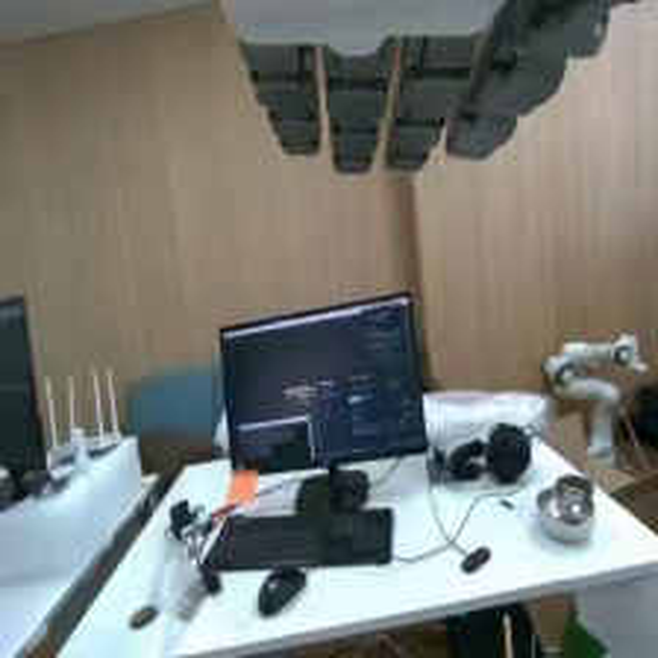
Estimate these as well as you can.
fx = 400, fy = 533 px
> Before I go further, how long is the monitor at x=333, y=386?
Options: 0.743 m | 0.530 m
0.530 m
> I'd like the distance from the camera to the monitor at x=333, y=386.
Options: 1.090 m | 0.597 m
1.090 m
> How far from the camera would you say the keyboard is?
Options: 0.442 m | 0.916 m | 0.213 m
0.916 m
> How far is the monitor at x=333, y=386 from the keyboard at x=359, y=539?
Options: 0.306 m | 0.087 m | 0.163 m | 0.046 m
0.306 m
